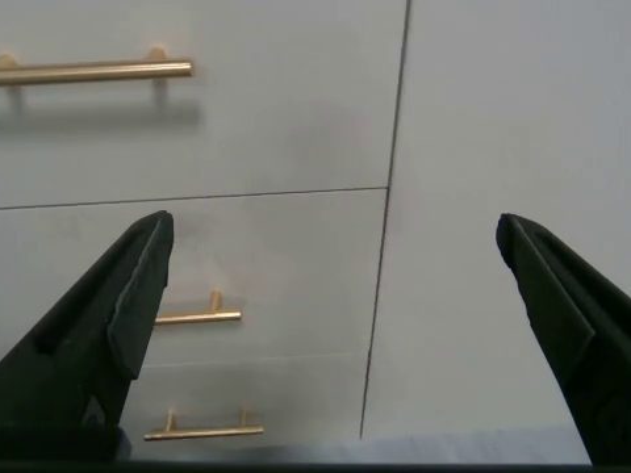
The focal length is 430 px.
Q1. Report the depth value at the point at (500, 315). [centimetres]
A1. ~47.4 centimetres

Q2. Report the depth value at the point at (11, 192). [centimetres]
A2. ~30.5 centimetres

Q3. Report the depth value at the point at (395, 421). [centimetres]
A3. ~62.9 centimetres

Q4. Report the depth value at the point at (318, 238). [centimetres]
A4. ~36.8 centimetres

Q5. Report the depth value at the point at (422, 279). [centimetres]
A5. ~41.9 centimetres

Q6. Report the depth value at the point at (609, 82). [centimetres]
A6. ~29.6 centimetres

